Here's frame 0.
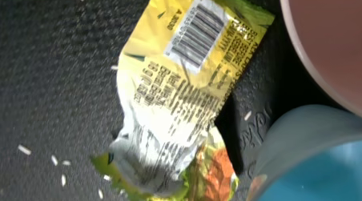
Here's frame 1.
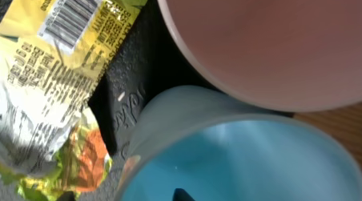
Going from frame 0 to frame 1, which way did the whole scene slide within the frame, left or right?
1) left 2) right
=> 1
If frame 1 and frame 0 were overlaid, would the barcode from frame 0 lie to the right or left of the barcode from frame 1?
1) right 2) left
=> 1
